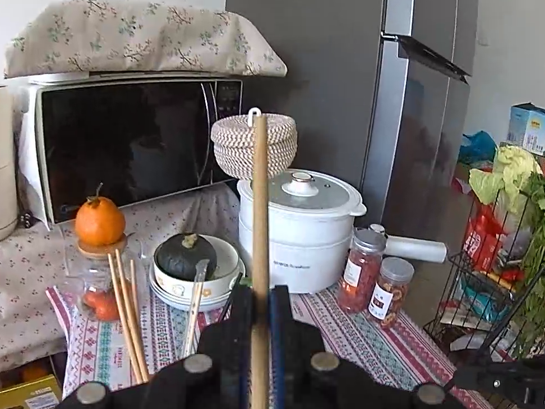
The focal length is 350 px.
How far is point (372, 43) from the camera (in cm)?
68.6
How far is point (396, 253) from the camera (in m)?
0.635
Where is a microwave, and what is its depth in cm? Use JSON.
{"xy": [129, 135], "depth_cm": 60.3}
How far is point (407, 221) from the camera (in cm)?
97.1
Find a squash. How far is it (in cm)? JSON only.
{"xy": [179, 254], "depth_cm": 55.0}
